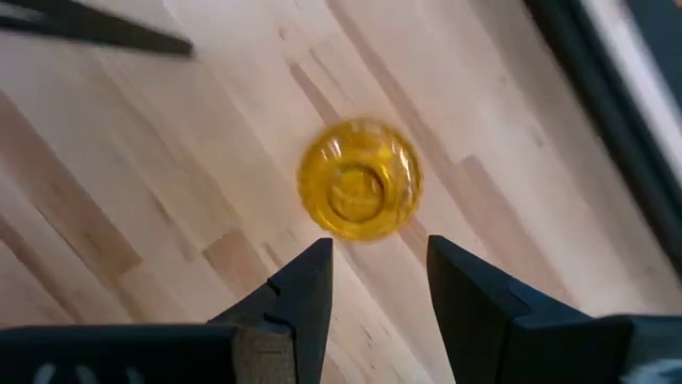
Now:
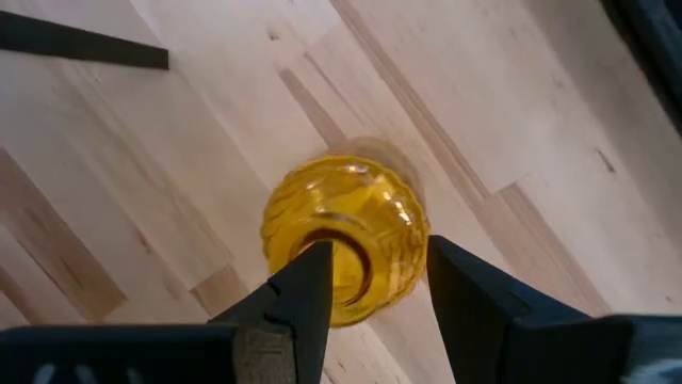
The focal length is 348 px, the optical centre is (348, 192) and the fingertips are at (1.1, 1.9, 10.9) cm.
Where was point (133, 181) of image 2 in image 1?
[154, 155]
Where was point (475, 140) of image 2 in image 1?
[442, 120]
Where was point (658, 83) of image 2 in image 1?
[571, 81]
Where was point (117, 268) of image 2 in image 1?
[134, 232]
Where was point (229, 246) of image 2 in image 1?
[238, 211]
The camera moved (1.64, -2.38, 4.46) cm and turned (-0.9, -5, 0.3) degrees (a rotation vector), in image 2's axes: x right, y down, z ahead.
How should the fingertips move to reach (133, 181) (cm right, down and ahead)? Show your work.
Match in image 1: (154, 155)
Lens distortion: small
Corrected for the turn = (154, 155) rotated by (0.9, 5, -0.3) degrees = (192, 152)
Disparity in x = 192 - 133 = 59 px
Pixels from centre = 192 - 348 = -156 px
Depth = (focal length * move right - pixels from centre * move ahead) / disparity = (348 * 1.64 - (-156) * 4.46) / 59 = (570.72 - (-695.76)) / 59 = 1266.48 / 59 = 21.5 cm
Right of the camera = (x - centre x) * depth / focal length = (133 - 348) * 21.5 / 348 = -13.3 cm
Down from the camera = (y - centre y) * depth / focal length = (181 - 192) * 21.5 / 348 = -0.7 cm
From the fingertips = (right, down, depth) - fingertips = (-13.3, -0.7, 21.5) - (1.1, 1.9, 10.9) = (-14.4, -2.6, 10.6) cm
Between the fingers? no
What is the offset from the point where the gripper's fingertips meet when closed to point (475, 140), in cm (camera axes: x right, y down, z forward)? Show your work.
Match in image 1: (442, 120)
Lens distortion: small
Corrected for the turn = (442, 120) rotated by (0.9, 5, -0.3) degrees = (475, 112)
Disparity in y = 112 - 140 = -28 px
Pixels from centre = 112 - 192 = -80 px
Depth = (focal length * move down - pixels from centre * move ahead) / disparity = (348 * (-2.38) - (-80) * 4.46) / (-28) = (-828.24 - (-356.8)) / (-28) = -471.44 / (-28) = 16.8 cm
Right of the camera = (x - centre x) * depth / focal length = (475 - 348) * 16.8 / 348 = 6.1 cm
Down from the camera = (y - centre y) * depth / focal length = (140 - 192) * 16.8 / 348 = -2.5 cm
From the fingertips = (right, down, depth) - fingertips = (6.1, -2.5, 16.8) - (1.1, 1.9, 10.9) = (5.0, -4.4, 5.9) cm
Between the fingers? no
